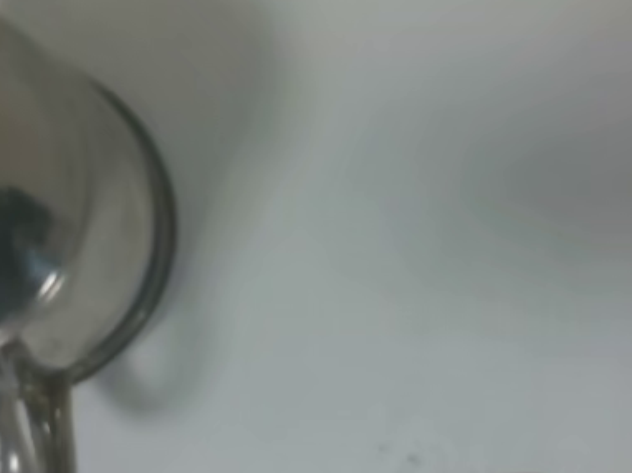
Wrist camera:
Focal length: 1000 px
**At what distance from the camera does the surface at (366, 334) appear (millimeters)? Leave out the unit.**
286

**Guess how far the surface at (477, 225) is from the lens. I need it in millimeters. Leave out the unit.**
291

**Taking depth into account, what's the distance between the surface at (78, 43) and the surface at (477, 225) (millimeters)? Leave out the unit.**
123

**What's the camera depth reading for the surface at (545, 437) (millimeters)? Leave out the unit.**
290

**What's the z-distance of the surface at (589, 358) from the camera (millimeters)? Leave out the unit.**
292

**Give me the direct distance from the surface at (589, 358) to the surface at (545, 437). I need it in millimeters. Leave out the unit.**
26

**How far is the surface at (78, 43) from where the picture was taken (millimeters)? Leave out the unit.**
281

**Let me know the depth of the surface at (293, 434). I need it in millimeters. Leave out the unit.**
283

